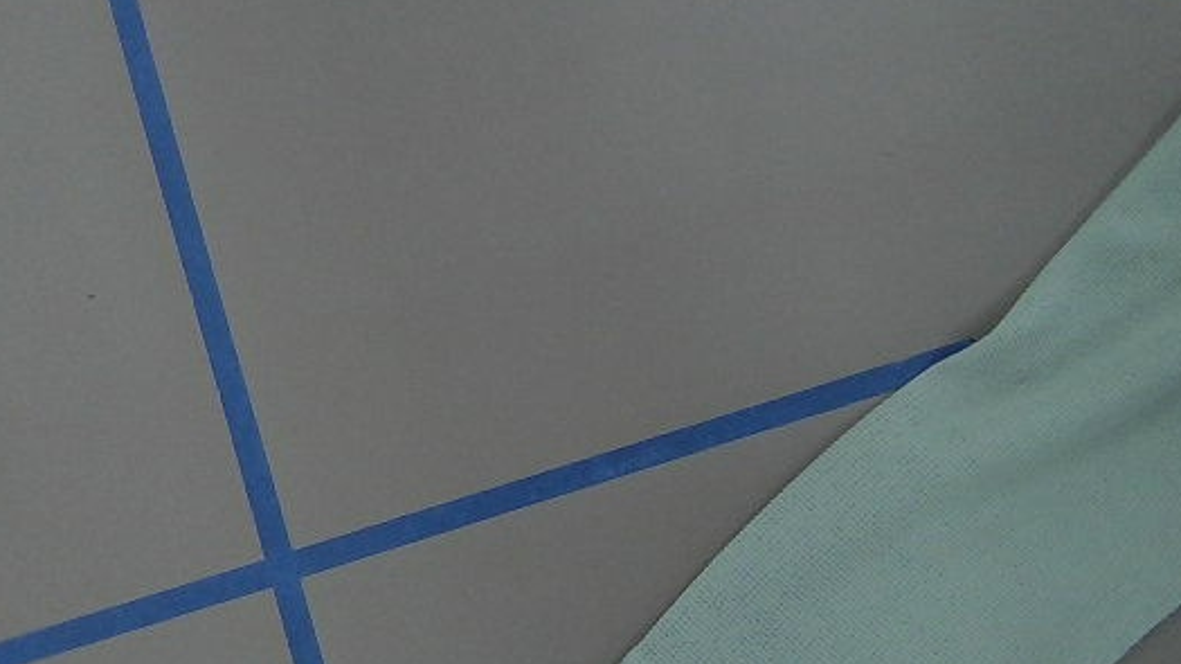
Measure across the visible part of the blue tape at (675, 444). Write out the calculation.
Real size ≈ 24.2 cm
Opposite edges: (298, 564), (935, 363)
Size in pixels = sqrt((935 - 298)^2 + (564 - 363)^2) = 668 px
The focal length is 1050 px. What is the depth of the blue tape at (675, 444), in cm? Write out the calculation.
Depth = focal length * real size / size in pixels = 1050 * 24.2 / 668 = 38.0 cm
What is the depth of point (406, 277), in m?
0.382
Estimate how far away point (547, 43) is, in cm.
39.4
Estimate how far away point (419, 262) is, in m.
0.383
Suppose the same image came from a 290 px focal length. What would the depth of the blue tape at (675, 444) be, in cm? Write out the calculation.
Depth = focal length * real size / size in pixels = 290 * 24.2 / 668 = 10.5 cm
